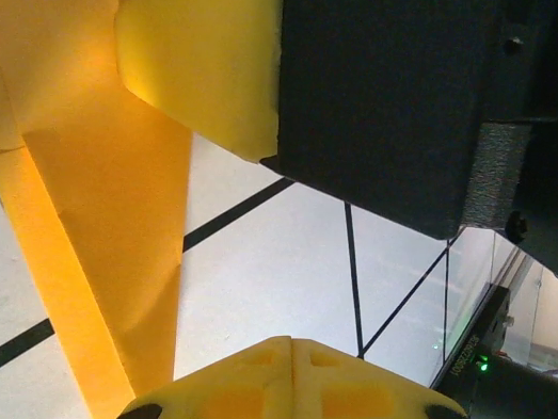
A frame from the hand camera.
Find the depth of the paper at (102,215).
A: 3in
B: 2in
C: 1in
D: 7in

A: 3in

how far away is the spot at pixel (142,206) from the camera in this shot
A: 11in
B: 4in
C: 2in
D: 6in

B: 4in

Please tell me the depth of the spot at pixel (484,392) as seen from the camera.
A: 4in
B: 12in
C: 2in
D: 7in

B: 12in

